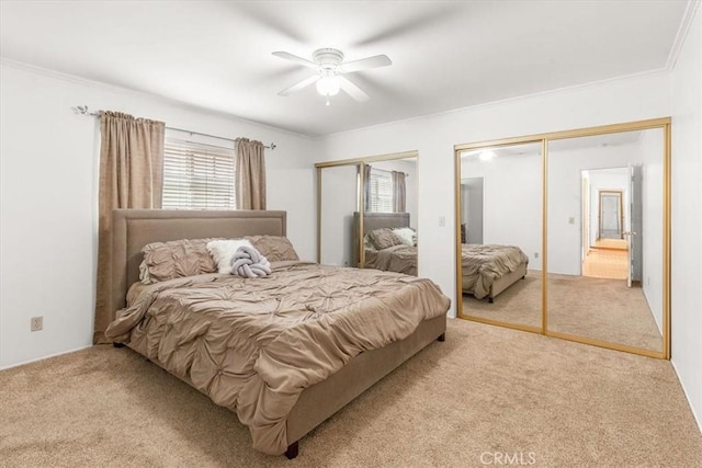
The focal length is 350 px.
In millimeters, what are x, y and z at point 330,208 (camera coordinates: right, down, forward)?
(-310, -386, 5340)

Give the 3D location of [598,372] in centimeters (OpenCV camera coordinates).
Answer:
(190, 106, 268)

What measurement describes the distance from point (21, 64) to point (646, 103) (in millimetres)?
5178

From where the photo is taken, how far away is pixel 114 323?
2777 mm

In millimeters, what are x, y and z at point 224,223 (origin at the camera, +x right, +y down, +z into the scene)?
(-1472, -127, 4059)

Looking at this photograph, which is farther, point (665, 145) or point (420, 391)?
point (665, 145)

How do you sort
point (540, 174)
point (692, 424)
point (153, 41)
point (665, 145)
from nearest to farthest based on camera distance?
point (692, 424)
point (153, 41)
point (665, 145)
point (540, 174)

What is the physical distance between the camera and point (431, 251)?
14.1 ft

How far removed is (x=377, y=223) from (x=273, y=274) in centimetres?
195

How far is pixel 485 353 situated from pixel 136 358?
3002 millimetres

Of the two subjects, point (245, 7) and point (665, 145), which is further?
point (665, 145)

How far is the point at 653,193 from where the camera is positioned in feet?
10.1

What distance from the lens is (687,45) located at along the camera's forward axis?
2277 millimetres

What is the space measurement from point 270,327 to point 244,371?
26 cm

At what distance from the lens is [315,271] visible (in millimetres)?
3596

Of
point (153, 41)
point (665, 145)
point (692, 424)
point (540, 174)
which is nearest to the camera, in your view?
point (692, 424)

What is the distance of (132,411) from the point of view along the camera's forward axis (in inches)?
86.0

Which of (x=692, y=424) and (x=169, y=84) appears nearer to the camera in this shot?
(x=692, y=424)

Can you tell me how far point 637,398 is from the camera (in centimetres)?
229

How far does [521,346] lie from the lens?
10.5 ft

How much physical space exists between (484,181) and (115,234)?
3.82m

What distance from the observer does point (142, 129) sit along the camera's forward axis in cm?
348

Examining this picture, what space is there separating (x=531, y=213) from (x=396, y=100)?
1.87 m
